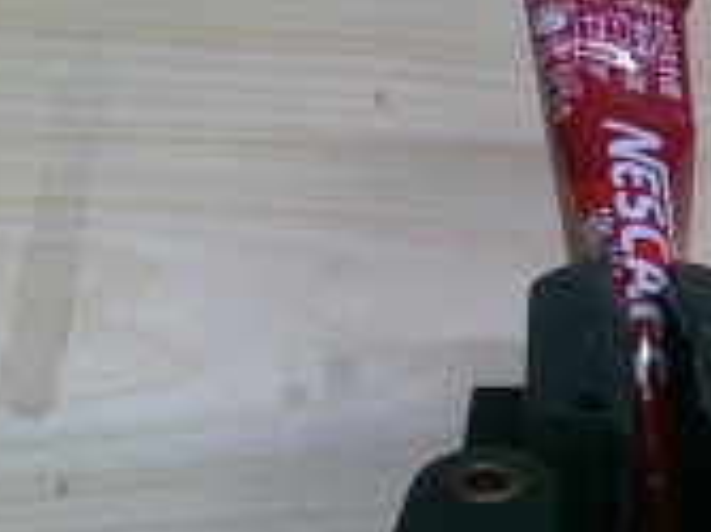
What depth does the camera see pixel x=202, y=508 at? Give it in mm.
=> 156mm, roughly.
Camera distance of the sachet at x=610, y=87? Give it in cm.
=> It's about 10.3cm away.
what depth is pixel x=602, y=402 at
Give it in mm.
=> About 75mm.
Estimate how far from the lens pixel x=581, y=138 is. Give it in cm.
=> It's 9.9cm away.
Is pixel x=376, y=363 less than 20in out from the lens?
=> yes
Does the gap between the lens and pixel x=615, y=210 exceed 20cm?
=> no
